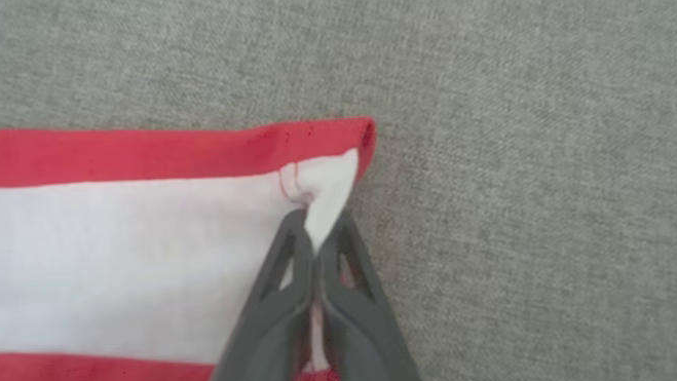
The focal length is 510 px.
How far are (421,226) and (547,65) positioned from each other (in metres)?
0.050

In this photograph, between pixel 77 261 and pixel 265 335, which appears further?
pixel 77 261

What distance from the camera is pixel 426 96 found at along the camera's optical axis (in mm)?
118

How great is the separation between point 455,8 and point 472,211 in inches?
1.97

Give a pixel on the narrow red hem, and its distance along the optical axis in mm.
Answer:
(313, 142), 114 mm

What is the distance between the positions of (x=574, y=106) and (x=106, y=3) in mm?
114

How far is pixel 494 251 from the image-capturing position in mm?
111

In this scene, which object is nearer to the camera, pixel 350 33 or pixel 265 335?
pixel 265 335

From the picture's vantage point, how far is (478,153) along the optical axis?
0.115 metres

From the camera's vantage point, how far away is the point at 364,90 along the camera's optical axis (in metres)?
0.118

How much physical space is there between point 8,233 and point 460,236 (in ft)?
0.328

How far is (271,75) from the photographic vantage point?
0.118 meters

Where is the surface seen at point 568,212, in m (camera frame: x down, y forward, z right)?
(0.005, 0.113, 0.052)

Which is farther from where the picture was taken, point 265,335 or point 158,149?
point 158,149

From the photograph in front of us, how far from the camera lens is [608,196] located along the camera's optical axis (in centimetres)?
11.4

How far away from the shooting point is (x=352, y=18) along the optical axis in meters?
0.122

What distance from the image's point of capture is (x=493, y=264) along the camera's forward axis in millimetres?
110

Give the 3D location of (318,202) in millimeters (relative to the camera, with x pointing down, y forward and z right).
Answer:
(3, 107, -4)
